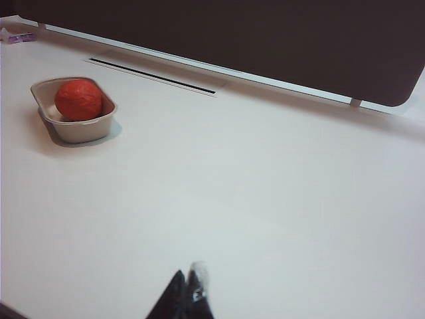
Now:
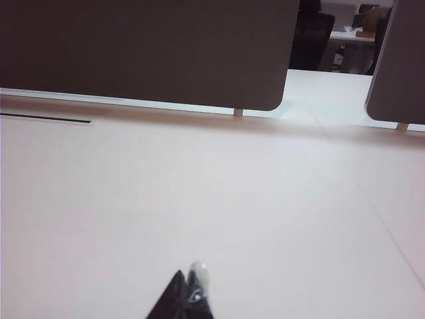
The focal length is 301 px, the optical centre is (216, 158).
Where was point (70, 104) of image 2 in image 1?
[196, 71]
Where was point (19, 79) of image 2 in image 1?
[157, 42]
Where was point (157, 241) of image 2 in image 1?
[274, 222]
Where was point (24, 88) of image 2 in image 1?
[160, 50]
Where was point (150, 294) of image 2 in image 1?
[270, 267]
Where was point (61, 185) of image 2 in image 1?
[195, 152]
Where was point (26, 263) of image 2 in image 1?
[176, 215]
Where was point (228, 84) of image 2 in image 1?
[353, 72]
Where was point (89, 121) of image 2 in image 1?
[214, 92]
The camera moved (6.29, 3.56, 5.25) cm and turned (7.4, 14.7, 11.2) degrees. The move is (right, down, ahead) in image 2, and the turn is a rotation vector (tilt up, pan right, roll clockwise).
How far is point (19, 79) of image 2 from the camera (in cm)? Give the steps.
Same point in image 1: (157, 42)
Lens distortion: small
Corrected for the turn = (157, 42) rotated by (-7.4, -14.7, -11.2) degrees = (55, 98)
Shift in x = 55 − 19 = 36 px
Pixels from centre = 55 − 216 = -161 px
Depth = (focal length × move right − pixels from centre × move ahead) ÷ shift = (301 × 6.29 − (-161) × 5.25) ÷ 36 = (1893.29 − (-845.25)) ÷ 36 = 2738.54 ÷ 36 = 76.1 cm
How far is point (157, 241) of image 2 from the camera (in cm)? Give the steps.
Same point in image 1: (274, 222)
Lens distortion: small
Corrected for the turn = (274, 222) rotated by (-7.4, -14.7, -11.2) degrees = (212, 257)
Shift in x = 212 − 157 = 55 px
Pixels from centre = 212 − 216 = -4 px
Depth = (focal length × move right − pixels from centre × move ahead) ÷ shift = (301 × 6.29 − (-4) × 5.25) ÷ 55 = (1893.29 − (-21)) ÷ 55 = 1914.29 ÷ 55 = 34.8 cm
